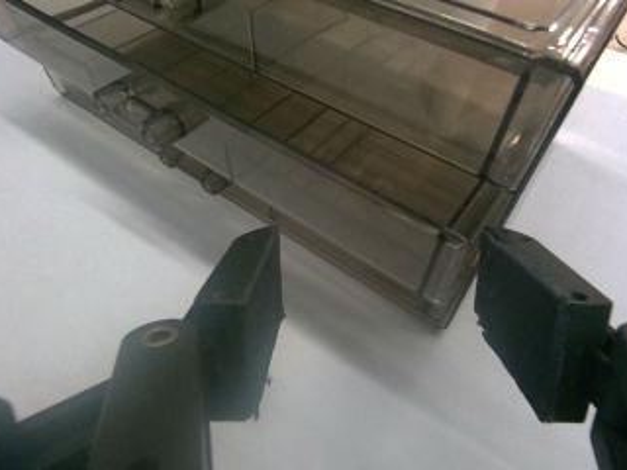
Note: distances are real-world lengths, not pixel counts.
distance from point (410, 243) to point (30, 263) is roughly 15 cm
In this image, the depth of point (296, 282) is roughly 17 cm.
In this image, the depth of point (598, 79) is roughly 28 cm.
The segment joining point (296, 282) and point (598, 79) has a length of 26 cm.
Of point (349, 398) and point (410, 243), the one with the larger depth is point (349, 398).
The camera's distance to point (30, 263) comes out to 17 cm.
